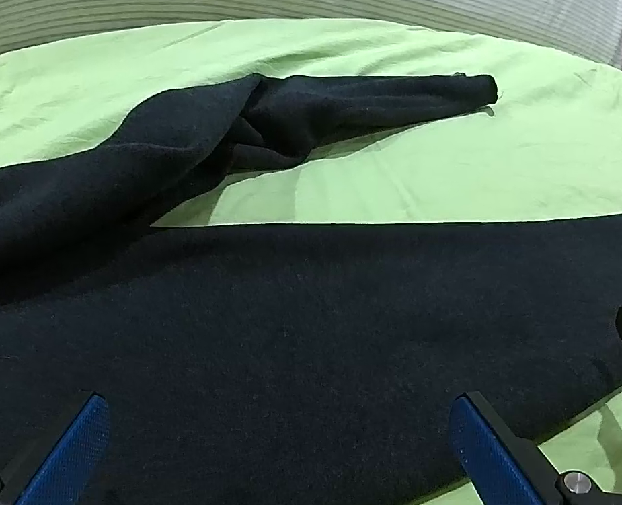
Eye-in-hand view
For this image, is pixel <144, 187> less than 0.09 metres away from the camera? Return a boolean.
false
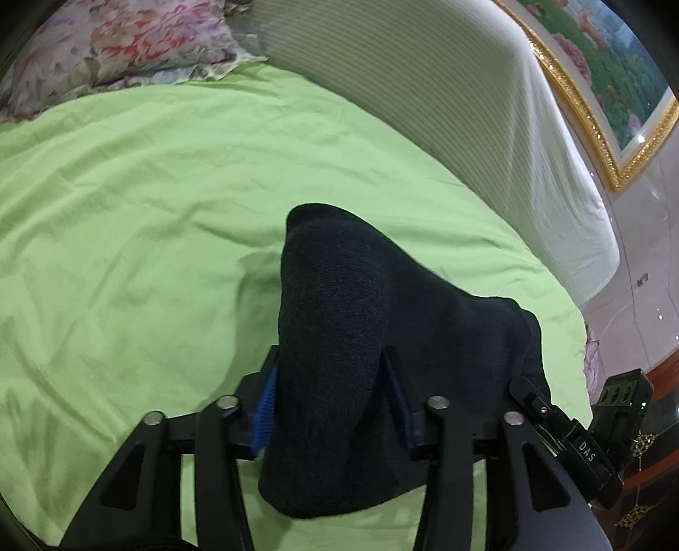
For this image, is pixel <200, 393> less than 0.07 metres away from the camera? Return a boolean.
false
